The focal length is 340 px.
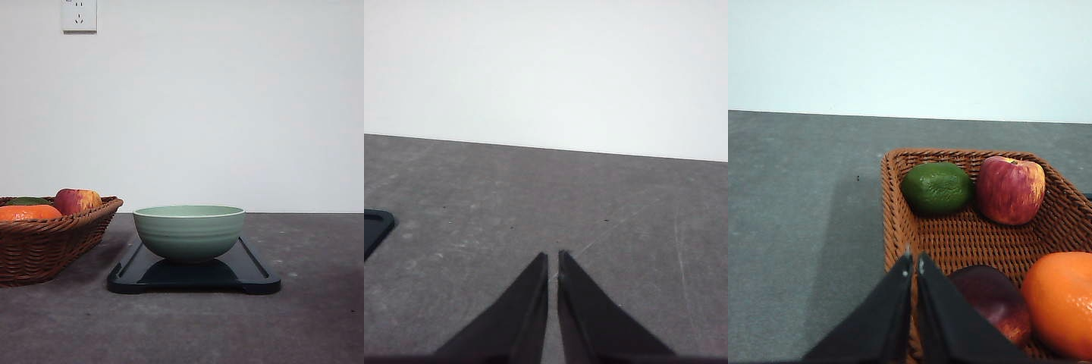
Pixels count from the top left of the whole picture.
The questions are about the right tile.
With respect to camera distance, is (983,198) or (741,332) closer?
(741,332)

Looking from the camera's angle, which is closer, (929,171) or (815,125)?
(929,171)

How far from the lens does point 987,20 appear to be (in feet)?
2.168

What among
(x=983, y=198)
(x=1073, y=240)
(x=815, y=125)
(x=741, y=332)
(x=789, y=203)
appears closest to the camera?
(x=741, y=332)

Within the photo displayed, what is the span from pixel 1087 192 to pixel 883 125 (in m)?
0.385

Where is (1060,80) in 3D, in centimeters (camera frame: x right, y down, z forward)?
(31.8, -21.4, 72.6)

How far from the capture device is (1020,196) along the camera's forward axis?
34.0 centimetres

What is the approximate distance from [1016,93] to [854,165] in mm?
415

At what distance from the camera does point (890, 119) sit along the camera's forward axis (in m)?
0.723

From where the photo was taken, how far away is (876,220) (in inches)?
15.26

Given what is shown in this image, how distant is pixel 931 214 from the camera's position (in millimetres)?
368

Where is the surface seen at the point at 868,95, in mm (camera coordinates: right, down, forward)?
(-85, -177, 710)

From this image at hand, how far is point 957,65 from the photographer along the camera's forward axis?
2.283 feet

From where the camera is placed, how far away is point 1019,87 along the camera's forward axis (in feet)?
2.382

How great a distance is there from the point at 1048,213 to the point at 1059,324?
167 millimetres

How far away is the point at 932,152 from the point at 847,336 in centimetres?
34.7

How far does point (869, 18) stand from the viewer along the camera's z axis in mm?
645
